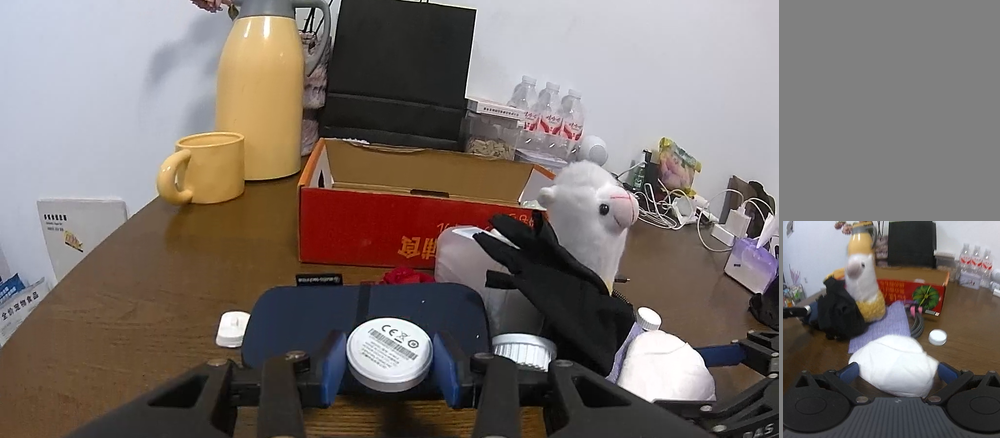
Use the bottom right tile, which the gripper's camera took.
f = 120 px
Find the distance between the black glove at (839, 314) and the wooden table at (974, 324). roughly 26.6 cm
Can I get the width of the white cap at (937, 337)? roughly 3.0 cm
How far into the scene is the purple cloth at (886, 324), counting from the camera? roughly 20.7 cm
